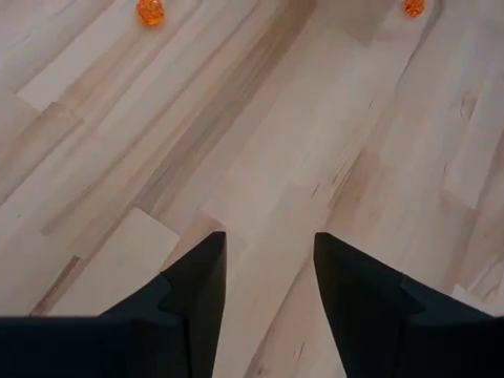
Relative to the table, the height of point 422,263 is 0.000 meters.
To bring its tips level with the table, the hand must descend 0.155 meters.
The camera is 0.259 meters above the table.
